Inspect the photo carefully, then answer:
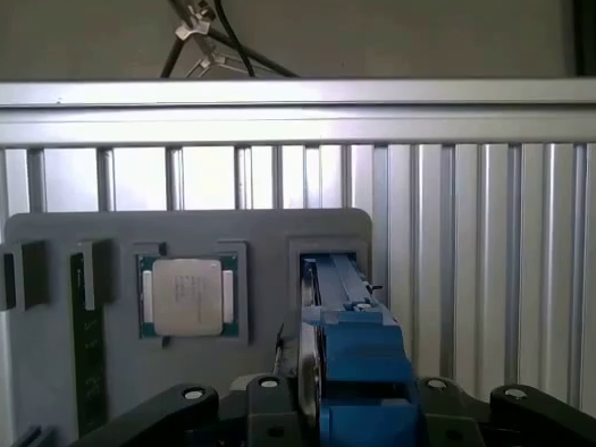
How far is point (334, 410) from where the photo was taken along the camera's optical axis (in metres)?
0.095

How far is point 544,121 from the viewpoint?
0.260 metres

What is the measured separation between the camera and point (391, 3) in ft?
3.339

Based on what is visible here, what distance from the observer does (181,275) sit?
0.787 ft

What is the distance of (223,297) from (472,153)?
0.167 metres

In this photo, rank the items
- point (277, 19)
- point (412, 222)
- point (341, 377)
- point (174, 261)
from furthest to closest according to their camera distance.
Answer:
point (277, 19) → point (412, 222) → point (174, 261) → point (341, 377)

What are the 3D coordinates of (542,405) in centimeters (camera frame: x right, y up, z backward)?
(5.4, -4.0, -9.6)

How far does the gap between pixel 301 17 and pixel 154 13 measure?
33.9 cm

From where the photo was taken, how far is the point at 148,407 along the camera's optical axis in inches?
3.64

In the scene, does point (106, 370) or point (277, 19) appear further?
point (277, 19)

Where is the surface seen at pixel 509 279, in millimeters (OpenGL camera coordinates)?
(128, -34, -267)

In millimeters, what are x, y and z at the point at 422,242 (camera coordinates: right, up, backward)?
(74, -11, -263)

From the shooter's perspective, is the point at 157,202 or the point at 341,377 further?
the point at 157,202

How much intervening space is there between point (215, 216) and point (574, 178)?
21.6cm

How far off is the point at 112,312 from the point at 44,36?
40.50 inches

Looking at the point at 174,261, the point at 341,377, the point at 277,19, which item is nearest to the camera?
the point at 341,377

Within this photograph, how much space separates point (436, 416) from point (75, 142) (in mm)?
242

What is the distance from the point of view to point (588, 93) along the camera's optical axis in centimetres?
25.8

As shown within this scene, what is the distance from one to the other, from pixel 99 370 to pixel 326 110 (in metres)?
0.196

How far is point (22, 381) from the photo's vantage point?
26.0cm

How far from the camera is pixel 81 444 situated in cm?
8.0

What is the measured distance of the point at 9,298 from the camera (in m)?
0.233

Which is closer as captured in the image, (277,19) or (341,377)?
(341,377)
